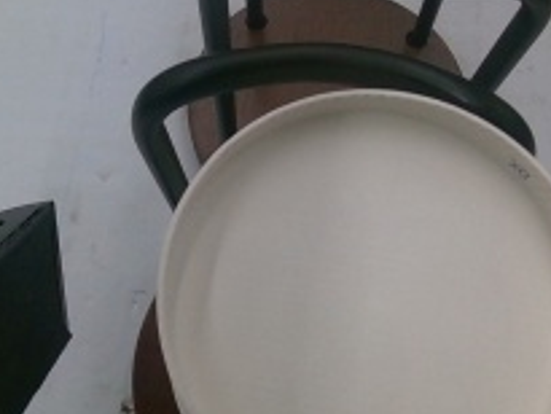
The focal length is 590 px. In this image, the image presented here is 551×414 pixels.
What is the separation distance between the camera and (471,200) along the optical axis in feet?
0.25

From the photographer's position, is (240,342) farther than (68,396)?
No

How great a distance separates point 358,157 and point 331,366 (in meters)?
0.03

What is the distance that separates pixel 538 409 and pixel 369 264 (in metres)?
0.03

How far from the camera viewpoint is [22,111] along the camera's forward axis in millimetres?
236

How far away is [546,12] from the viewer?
113 mm

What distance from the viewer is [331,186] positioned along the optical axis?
78 millimetres

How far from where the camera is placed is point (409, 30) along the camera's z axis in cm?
23.4

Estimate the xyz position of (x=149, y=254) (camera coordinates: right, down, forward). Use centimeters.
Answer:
(-4.7, 1.8, 21.6)

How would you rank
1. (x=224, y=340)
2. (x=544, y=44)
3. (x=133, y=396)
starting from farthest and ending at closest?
(x=544, y=44) → (x=133, y=396) → (x=224, y=340)

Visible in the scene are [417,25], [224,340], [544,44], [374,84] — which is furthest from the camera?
[544,44]

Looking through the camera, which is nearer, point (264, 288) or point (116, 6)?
point (264, 288)

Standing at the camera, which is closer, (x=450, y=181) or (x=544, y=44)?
(x=450, y=181)

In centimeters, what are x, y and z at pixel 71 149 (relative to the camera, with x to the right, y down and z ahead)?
(-8.2, -2.3, 23.0)

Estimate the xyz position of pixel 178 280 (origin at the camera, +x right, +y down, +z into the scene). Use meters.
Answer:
(-0.012, 0.009, 0.068)

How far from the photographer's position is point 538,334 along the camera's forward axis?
72 millimetres

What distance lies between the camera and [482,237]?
0.08 meters

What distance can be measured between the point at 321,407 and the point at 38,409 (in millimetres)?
161

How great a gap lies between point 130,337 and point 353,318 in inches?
5.88

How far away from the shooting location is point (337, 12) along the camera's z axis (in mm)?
239

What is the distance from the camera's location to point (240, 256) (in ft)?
0.25

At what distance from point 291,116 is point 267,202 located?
0.01 meters
